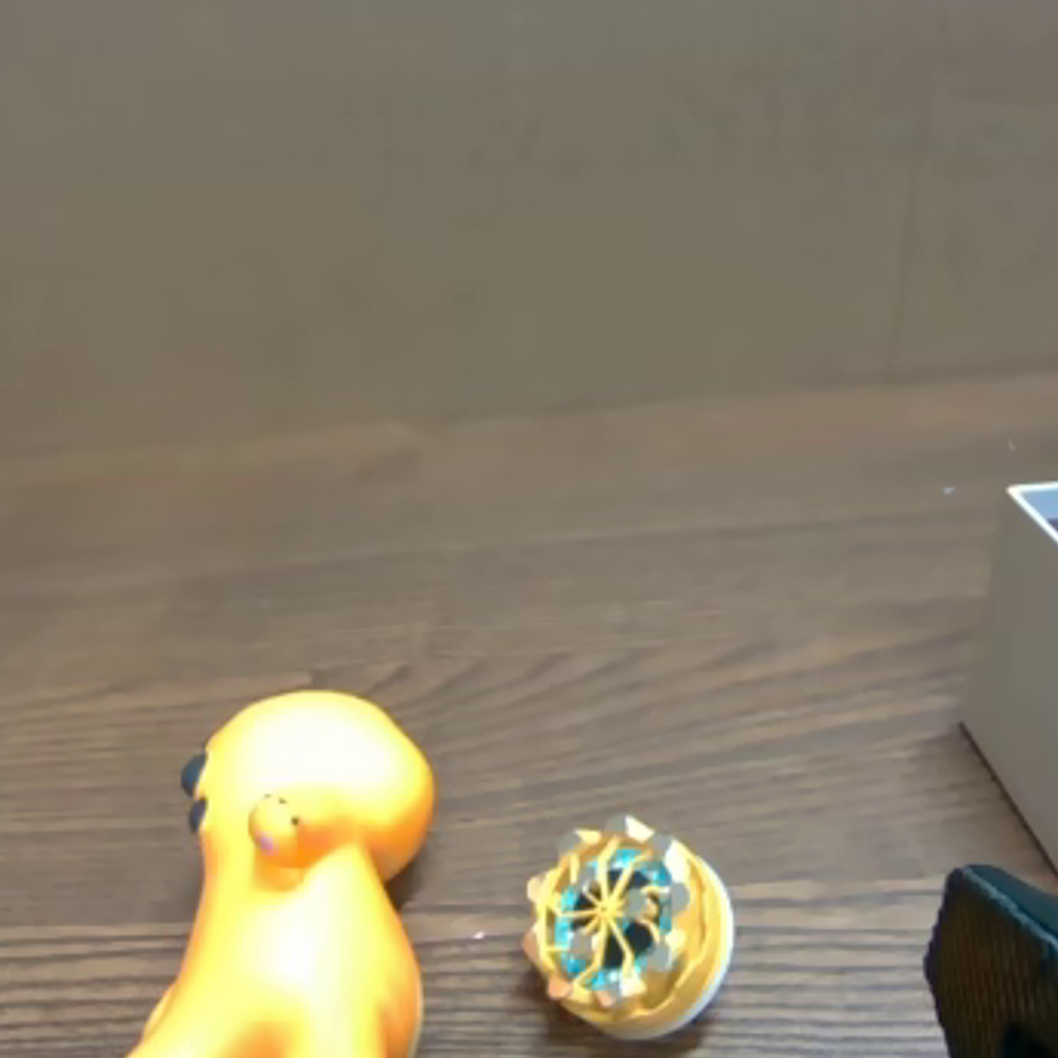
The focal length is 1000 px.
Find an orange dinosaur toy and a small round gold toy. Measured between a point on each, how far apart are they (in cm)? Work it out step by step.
Orange dinosaur toy: pixel (302, 878), depth ~ 22.9 cm
Small round gold toy: pixel (633, 924), depth ~ 24.8 cm
Difference across the image ~ 8.2 cm
Depth difference = 24.8 - 22.9 = 1.9 cm
Distance = sqrt(difference across the image**2 + depth difference**2) = sqrt(8.2**2 + 1.9**2) = 8.4 cm
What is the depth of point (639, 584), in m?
0.435
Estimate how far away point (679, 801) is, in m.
0.323
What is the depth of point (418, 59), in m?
0.510
